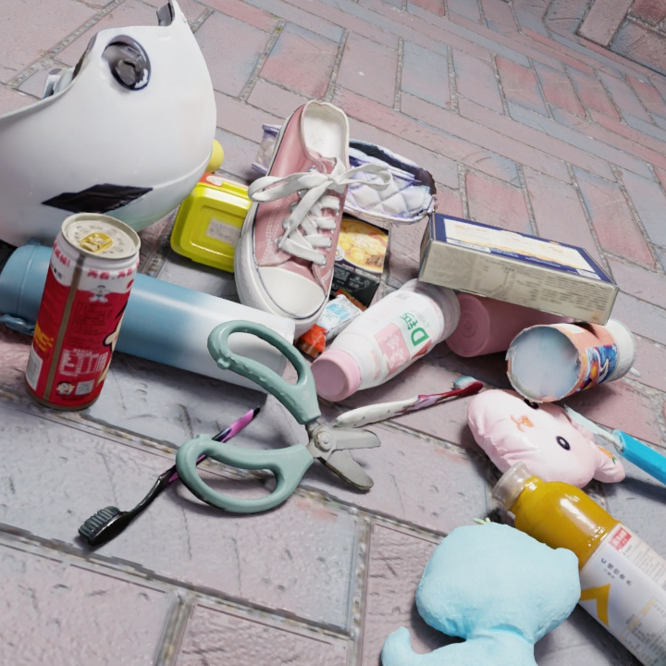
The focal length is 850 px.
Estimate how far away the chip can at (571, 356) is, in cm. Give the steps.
Edges: (506, 366), (635, 356)
True span across the line of sight ≈ 12.6 cm
Span in pixels = √((635 − 506)² + (366 − 356)²) = 129 px
Distance from the camera = focal length × true span ÷ span in pixels = 850 × 12.6 ÷ 129 = 83.0 cm
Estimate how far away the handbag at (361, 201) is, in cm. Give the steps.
Edges: (261, 140), (435, 207)
True span across the line of sight ≈ 20.4 cm
Span in pixels = √((435 − 261)² + (207 − 140)²) = 186 px
Distance from the camera = focal length × true span ÷ span in pixels = 850 × 20.4 ÷ 186 = 93.2 cm
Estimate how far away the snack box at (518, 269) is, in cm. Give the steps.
Edges: (420, 244), (616, 293)
True span across the line of sight ≈ 20.5 cm
Span in pixels = √((616 − 420)² + (293 − 244)²) = 202 px
Distance from the camera = focal length × true span ÷ span in pixels = 850 × 20.5 ÷ 202 = 86.3 cm
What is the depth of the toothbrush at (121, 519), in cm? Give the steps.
Edges: (77, 532), (261, 409)
True span across the line of sight ≈ 15.3 cm
Span in pixels = √((261 − 77)² + (532 − 409)²) = 221 px
Distance from the camera = focal length × true span ÷ span in pixels = 850 × 15.3 ÷ 221 = 58.8 cm
